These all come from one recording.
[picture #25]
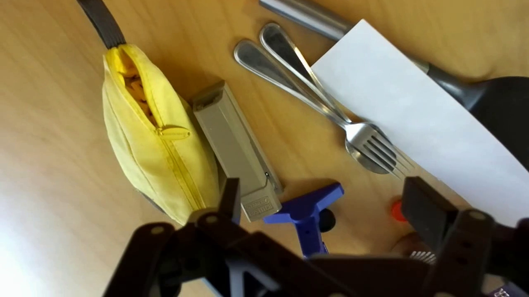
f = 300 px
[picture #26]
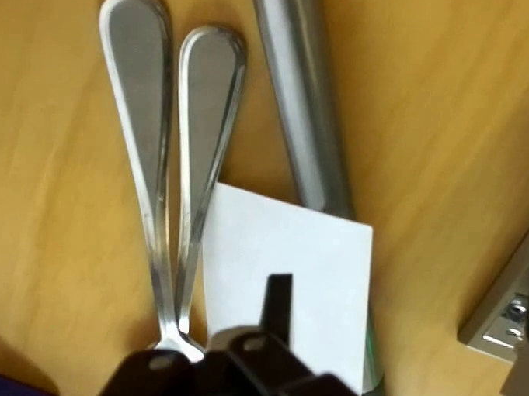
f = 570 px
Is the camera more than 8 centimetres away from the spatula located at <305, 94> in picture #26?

yes

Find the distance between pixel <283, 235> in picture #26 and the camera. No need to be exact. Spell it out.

twenty-one centimetres

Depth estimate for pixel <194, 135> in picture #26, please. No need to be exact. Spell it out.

twenty-one centimetres

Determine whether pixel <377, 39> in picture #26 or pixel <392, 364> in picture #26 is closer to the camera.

pixel <377, 39> in picture #26

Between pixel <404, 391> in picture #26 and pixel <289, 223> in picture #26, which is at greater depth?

pixel <404, 391> in picture #26

